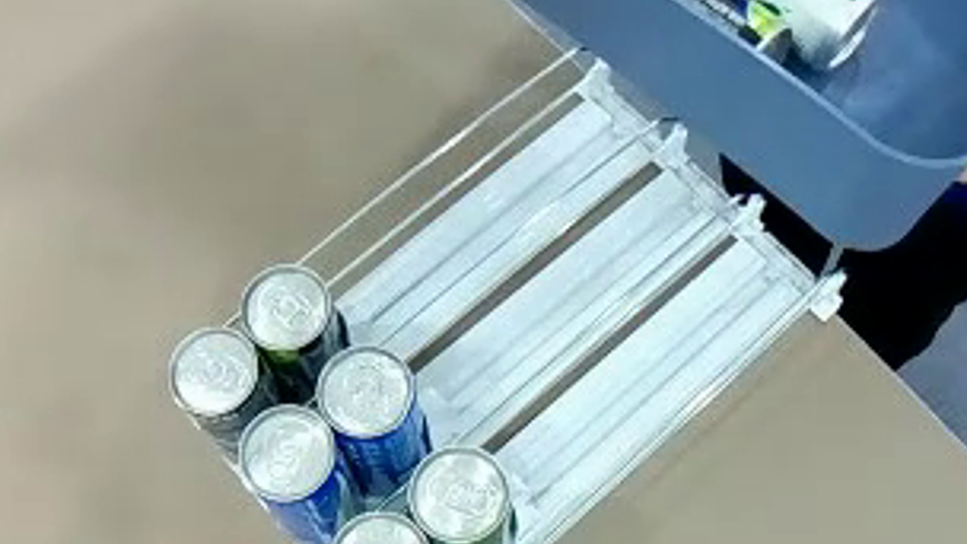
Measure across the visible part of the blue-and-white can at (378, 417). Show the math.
Actual size ~ 4.7 cm
Edges: (334, 438), (415, 401)
Apparent size = sqrt((415 - 334)**2 + (438 - 401)**2) = 89 px
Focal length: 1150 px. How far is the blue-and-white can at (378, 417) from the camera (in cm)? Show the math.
Distance = focal length * actual size / apparent size = 1150 * 4.7 / 89 = 60.7 cm
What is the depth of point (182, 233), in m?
0.780
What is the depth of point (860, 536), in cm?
72.3
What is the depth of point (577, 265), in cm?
77.5
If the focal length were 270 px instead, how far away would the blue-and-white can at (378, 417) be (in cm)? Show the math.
Distance = focal length * actual size / apparent size = 270 * 4.7 / 89 = 14.3 cm
